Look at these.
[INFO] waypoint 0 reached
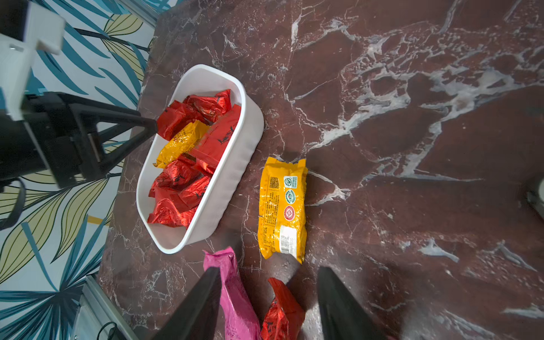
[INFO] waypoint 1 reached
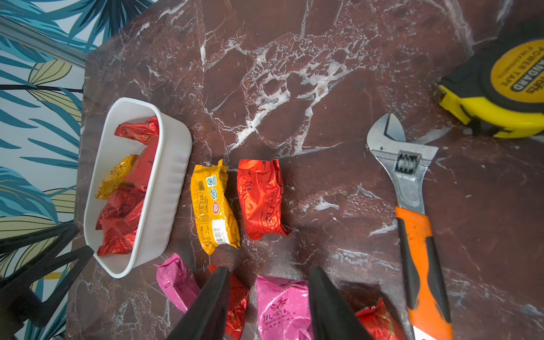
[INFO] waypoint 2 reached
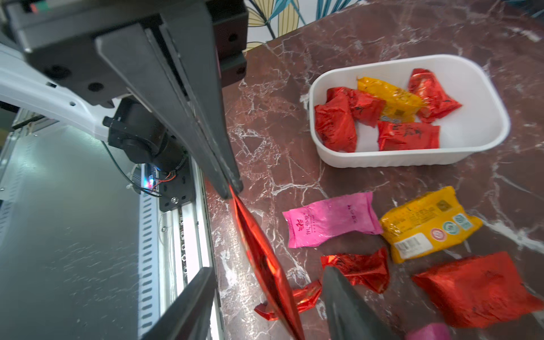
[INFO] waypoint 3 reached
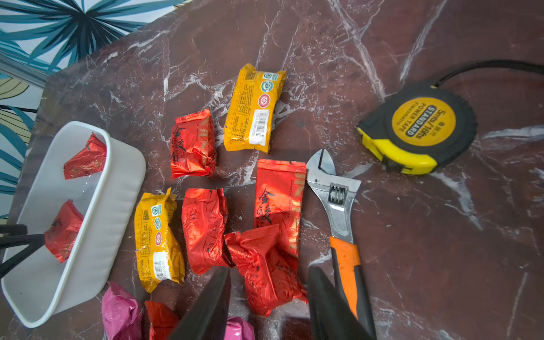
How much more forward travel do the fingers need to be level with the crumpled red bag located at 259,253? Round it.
5 centimetres
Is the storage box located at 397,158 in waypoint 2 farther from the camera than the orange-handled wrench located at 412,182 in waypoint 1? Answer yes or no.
yes
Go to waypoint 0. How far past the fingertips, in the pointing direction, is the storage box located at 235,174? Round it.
17 centimetres
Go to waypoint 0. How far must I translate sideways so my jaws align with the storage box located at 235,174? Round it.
left by 5 centimetres
